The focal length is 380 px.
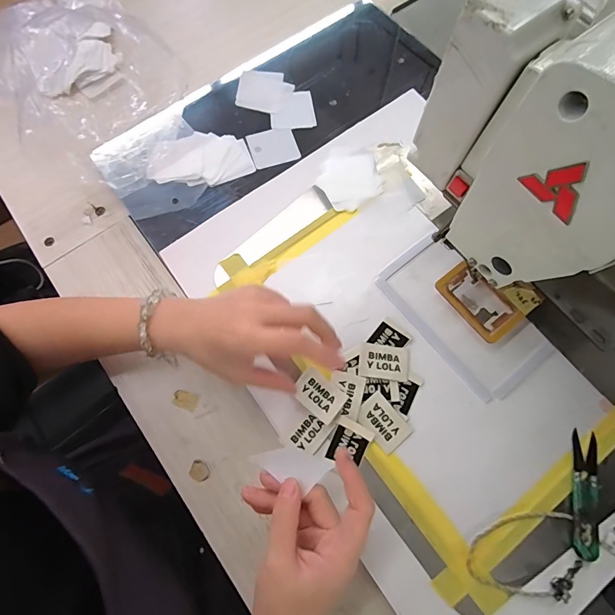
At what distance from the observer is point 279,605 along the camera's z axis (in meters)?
0.256

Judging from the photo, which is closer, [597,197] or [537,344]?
[597,197]

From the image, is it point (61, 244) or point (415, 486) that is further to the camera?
point (61, 244)

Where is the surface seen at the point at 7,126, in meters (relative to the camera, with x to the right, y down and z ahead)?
(-0.386, -0.232, 0.464)

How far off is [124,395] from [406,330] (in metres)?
0.303

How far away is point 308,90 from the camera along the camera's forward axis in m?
0.493

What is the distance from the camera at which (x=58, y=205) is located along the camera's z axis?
450mm

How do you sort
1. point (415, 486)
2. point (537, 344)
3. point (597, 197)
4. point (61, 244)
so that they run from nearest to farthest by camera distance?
point (597, 197) → point (415, 486) → point (537, 344) → point (61, 244)

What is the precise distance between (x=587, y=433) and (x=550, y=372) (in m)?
0.062

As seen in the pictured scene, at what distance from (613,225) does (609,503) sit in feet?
0.945

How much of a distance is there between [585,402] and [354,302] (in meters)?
0.242

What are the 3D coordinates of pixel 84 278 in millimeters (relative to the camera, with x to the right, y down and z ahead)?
(-258, -34, 426)

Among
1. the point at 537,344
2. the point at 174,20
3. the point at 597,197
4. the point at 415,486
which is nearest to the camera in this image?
the point at 597,197

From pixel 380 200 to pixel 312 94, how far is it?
0.607 feet

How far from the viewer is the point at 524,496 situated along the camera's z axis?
0.355 meters

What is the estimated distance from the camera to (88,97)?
50.3 cm

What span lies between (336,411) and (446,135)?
25.2cm

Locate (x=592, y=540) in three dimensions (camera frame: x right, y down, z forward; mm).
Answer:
(246, 200, 341)

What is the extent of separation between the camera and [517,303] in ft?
1.271

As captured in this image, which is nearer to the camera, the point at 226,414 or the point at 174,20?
the point at 226,414

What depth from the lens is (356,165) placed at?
454 millimetres

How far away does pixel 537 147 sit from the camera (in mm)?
212

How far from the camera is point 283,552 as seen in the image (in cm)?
26.5
